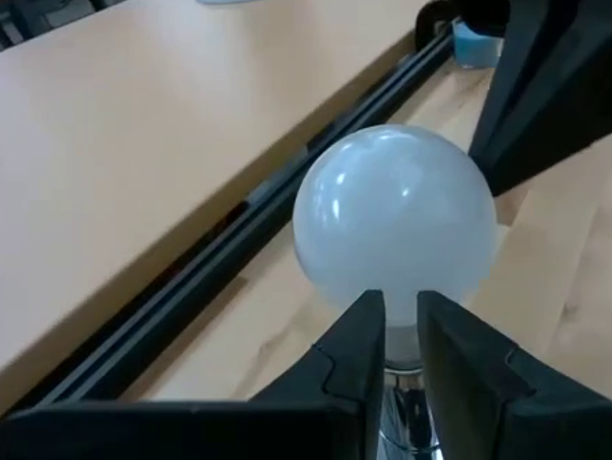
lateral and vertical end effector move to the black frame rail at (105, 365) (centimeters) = 15.0 to the left; 9.6 down
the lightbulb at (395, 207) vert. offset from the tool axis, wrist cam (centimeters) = 2.1 up
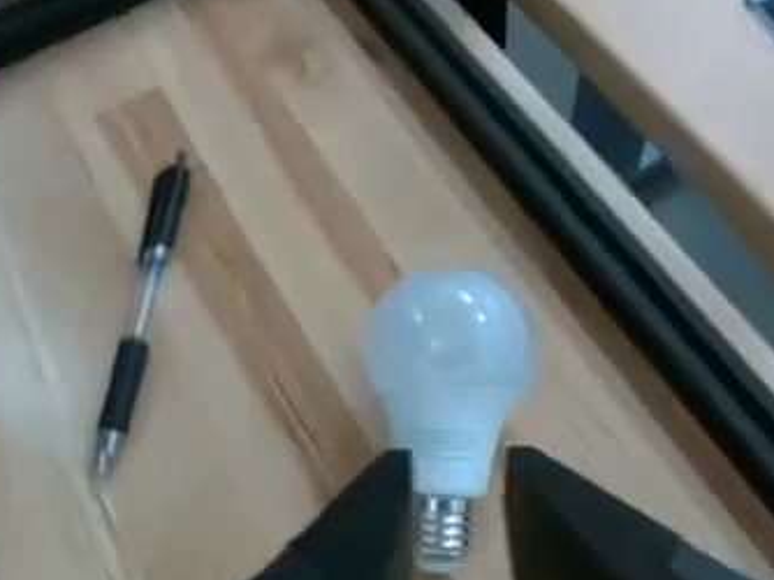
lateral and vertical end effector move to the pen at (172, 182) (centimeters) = 11.3 to the left; 1.0 up
